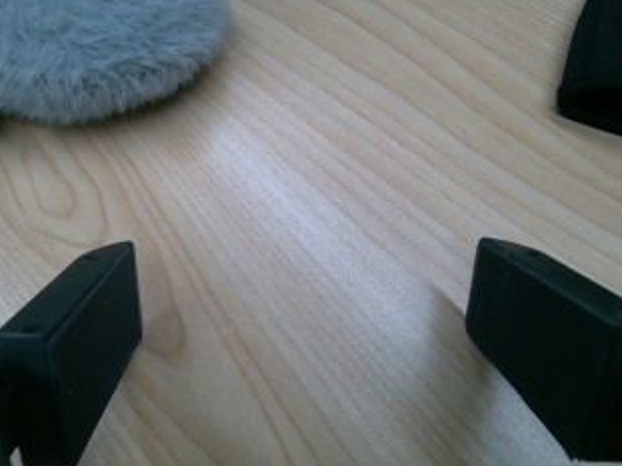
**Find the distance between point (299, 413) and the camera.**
It's roughly 9.4 cm from the lens.

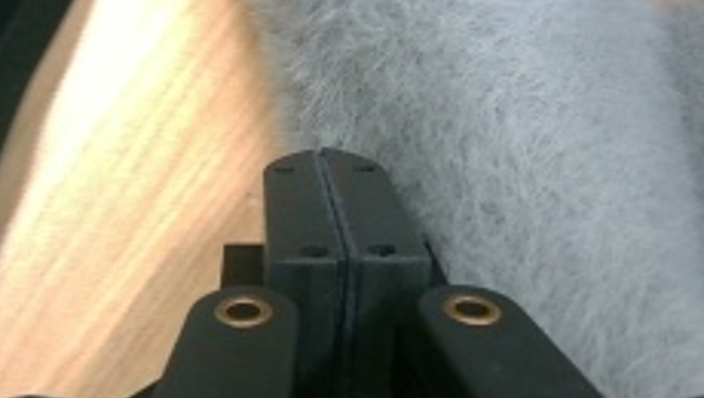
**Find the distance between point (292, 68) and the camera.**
It's roughly 12.3 cm from the lens.

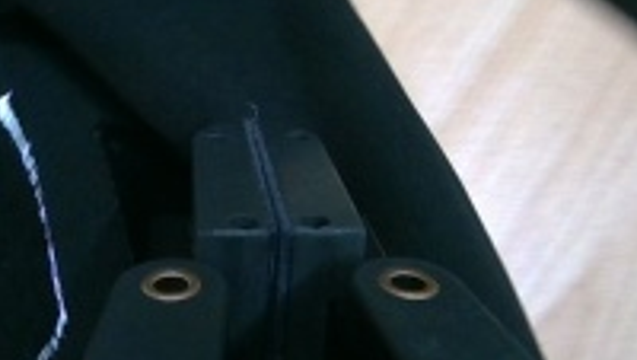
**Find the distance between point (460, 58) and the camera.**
It's roughly 14.7 cm from the lens.

